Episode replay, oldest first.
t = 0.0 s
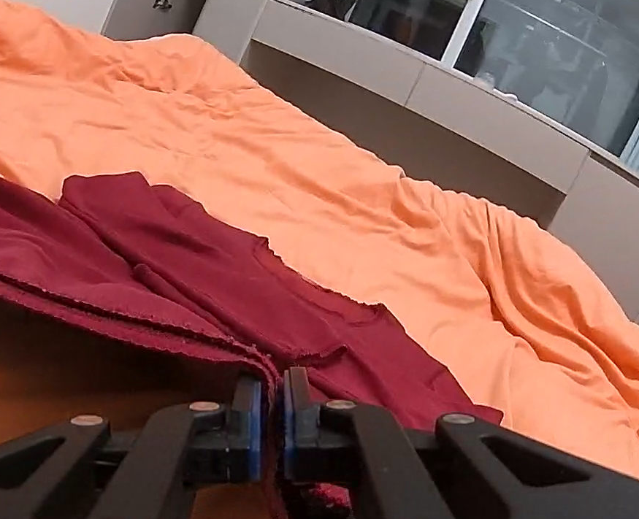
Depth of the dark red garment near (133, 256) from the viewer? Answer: 0.49 meters
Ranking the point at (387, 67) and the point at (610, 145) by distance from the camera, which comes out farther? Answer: The point at (610, 145)
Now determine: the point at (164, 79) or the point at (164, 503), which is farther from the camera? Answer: The point at (164, 79)
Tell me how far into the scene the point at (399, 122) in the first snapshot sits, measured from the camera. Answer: 2.06 meters
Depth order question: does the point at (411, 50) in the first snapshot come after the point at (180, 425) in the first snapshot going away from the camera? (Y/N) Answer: Y
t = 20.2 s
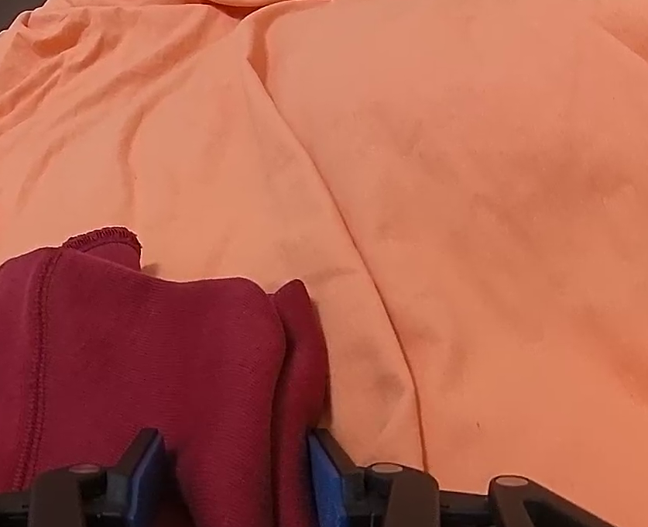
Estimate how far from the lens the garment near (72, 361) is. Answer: 0.16 meters
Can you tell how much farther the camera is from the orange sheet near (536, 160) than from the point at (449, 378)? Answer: 0.03 meters
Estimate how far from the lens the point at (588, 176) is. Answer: 0.18 meters
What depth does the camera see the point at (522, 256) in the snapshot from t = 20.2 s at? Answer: 0.18 meters
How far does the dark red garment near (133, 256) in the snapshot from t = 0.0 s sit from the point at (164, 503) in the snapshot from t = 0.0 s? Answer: 0.46 meters
